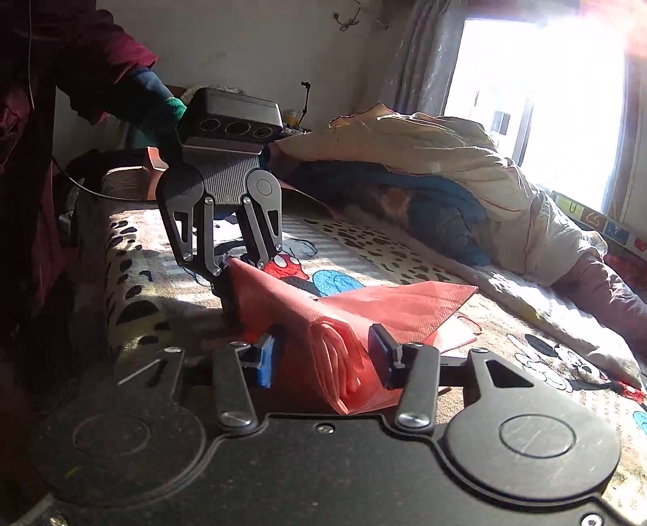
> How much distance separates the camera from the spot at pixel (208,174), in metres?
Approx. 0.244 m
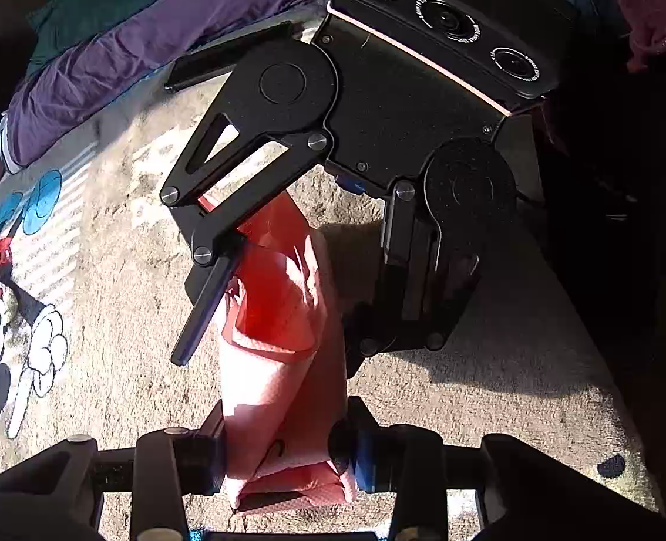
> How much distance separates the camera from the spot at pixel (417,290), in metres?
Approx. 0.167 m
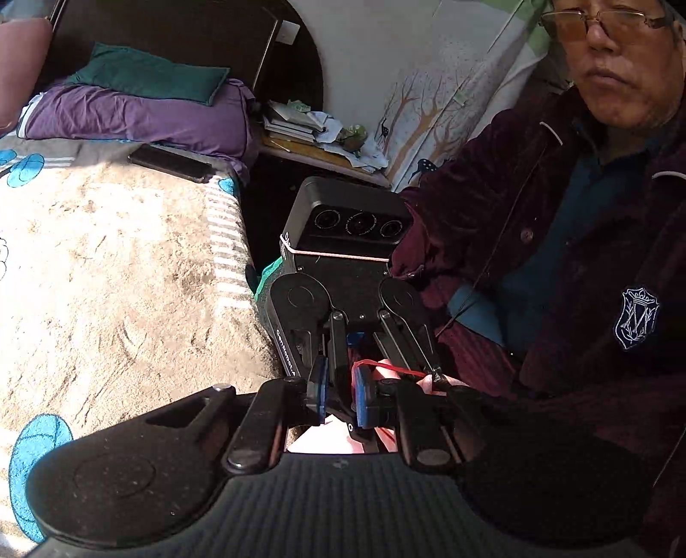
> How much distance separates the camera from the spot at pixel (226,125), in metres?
Approx. 0.642 m
